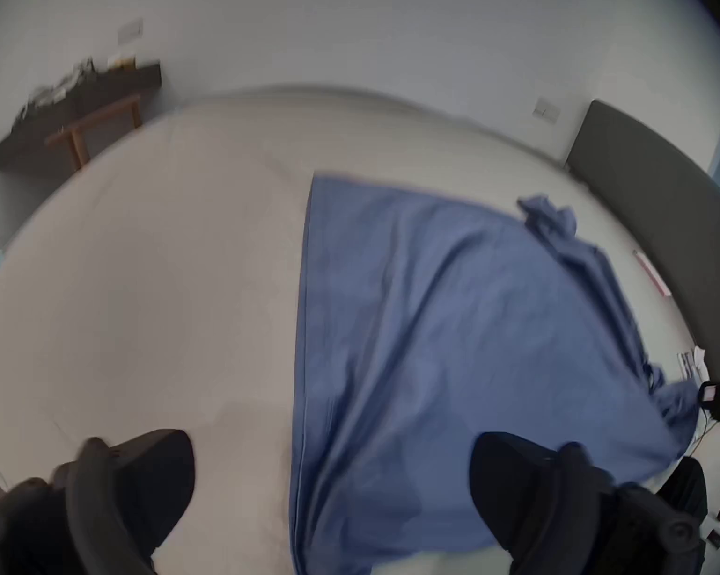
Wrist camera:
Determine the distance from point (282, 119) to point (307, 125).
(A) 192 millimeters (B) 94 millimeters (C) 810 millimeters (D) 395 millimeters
(B) 94 millimeters
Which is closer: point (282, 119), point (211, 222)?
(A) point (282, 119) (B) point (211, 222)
(B) point (211, 222)
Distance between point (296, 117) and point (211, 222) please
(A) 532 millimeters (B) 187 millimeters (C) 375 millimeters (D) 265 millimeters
(A) 532 millimeters
